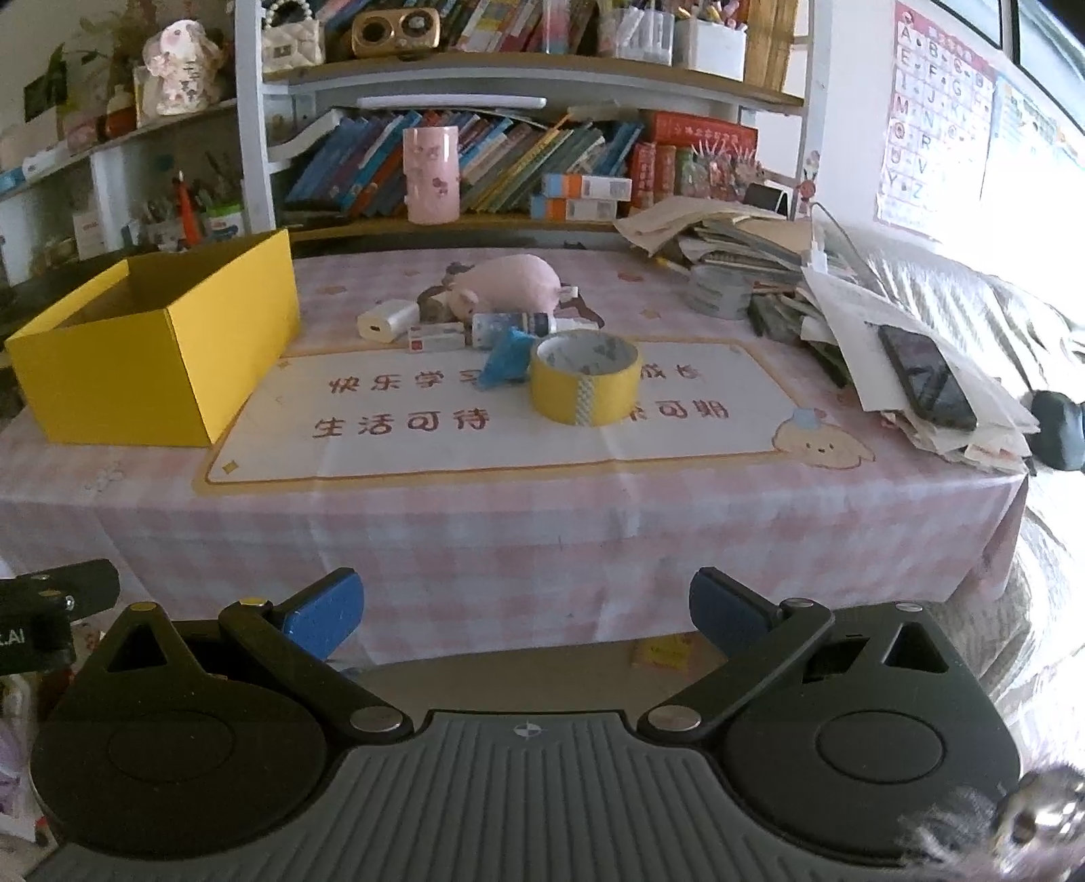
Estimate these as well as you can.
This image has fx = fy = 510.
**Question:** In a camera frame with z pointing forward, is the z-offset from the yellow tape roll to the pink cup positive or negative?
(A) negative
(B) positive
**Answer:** B

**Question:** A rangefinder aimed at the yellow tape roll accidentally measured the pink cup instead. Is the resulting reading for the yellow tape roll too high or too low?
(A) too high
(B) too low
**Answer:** A

